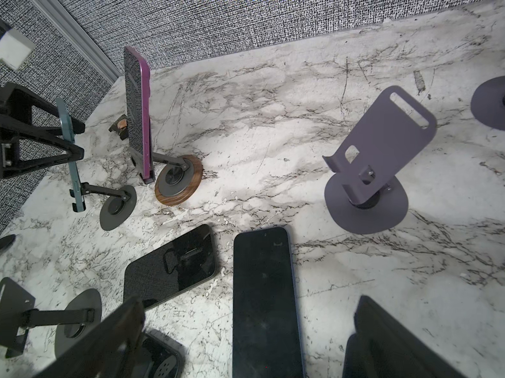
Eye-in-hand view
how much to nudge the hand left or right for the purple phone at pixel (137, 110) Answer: left 14.5 cm
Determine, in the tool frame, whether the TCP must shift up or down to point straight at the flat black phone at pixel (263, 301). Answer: down
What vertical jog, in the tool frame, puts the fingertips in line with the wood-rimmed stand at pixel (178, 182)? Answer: down 7.1 cm
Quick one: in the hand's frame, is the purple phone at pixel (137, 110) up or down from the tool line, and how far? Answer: up 4.7 cm
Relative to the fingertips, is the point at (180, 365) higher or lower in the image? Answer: lower
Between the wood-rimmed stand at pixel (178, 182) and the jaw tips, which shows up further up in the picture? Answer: the wood-rimmed stand at pixel (178, 182)
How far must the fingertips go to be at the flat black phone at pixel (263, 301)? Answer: approximately 15.3 cm
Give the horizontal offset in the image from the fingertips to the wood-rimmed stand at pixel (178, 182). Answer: left 13.0 cm
